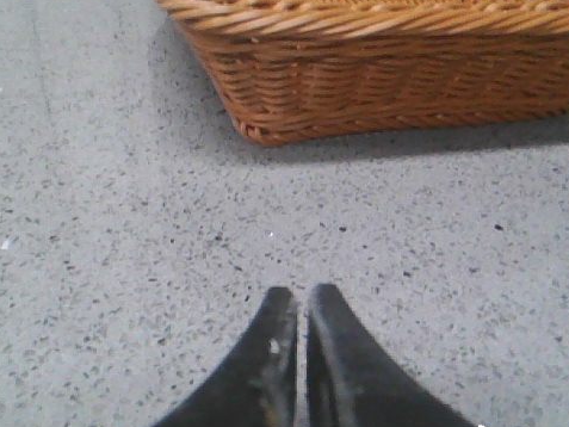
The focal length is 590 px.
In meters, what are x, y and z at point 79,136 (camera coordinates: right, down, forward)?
(-0.086, -0.033, 0.251)

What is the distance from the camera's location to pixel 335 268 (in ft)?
0.644

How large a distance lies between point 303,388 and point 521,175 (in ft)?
0.579

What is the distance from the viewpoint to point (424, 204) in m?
0.227

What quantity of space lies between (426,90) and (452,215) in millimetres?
55

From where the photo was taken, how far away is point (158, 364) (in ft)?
0.534

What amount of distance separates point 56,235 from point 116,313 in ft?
0.141

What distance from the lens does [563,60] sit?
0.240 meters

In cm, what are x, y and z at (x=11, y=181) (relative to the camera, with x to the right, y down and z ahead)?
(-10.1, -1.2, 22.3)

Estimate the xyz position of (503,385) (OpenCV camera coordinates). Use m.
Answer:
(0.060, 0.047, 0.163)

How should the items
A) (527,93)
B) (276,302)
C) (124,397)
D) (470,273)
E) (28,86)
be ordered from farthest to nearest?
(28,86) → (527,93) → (470,273) → (124,397) → (276,302)

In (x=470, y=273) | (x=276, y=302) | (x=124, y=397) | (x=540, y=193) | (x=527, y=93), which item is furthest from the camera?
(x=527, y=93)

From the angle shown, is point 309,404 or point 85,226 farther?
point 85,226

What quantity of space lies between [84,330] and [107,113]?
0.416 ft

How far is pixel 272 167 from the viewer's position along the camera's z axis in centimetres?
24.1

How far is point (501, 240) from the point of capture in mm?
213

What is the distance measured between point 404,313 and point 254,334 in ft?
0.332

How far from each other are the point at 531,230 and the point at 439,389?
0.282 feet

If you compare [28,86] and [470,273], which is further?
[28,86]

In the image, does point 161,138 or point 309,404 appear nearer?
point 309,404

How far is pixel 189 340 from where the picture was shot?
0.556ft

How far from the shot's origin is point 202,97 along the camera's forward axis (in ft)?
0.933

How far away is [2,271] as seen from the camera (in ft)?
0.612
